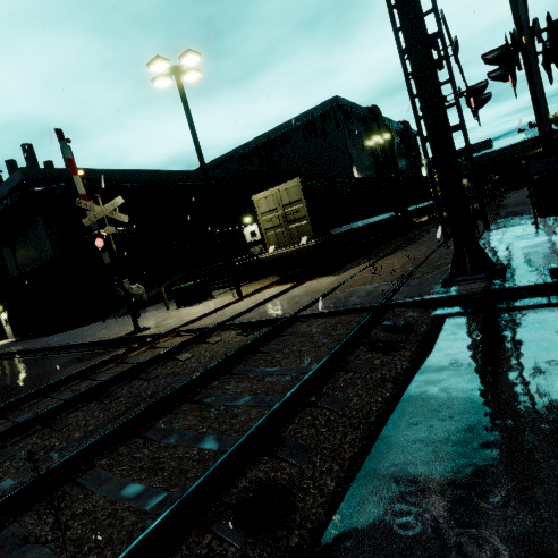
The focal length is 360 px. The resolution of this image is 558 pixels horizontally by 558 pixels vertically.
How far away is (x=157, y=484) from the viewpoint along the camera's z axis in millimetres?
3486

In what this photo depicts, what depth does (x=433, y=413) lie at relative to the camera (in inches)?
147

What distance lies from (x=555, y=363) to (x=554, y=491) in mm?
2040

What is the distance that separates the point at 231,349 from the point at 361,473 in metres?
5.16

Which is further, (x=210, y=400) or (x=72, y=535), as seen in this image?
(x=210, y=400)

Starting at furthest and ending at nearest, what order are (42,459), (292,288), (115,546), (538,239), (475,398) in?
(292,288), (538,239), (42,459), (475,398), (115,546)

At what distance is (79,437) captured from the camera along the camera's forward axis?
17.6 ft

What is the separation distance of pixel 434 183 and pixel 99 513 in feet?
26.9

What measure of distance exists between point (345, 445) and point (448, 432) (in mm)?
914

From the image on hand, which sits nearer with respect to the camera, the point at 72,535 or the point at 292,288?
the point at 72,535

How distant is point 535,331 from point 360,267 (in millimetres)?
9020

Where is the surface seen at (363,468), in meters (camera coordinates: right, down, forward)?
(0.70, 1.61, 3.16)

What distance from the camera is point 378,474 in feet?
10.0

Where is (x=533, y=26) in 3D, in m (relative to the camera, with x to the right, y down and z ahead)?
(3.70, -3.70, 5.57)

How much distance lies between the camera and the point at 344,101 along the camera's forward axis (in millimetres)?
41688

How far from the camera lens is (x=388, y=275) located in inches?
419

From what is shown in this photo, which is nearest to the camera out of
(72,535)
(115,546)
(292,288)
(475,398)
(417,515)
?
(417,515)

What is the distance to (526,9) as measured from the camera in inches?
238

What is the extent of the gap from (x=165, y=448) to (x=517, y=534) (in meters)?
3.36

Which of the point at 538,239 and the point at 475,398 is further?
the point at 538,239

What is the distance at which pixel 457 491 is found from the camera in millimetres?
2698

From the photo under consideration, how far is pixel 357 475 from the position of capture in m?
3.10

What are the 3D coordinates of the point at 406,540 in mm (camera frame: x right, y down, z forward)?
(799, 1660, 2398)
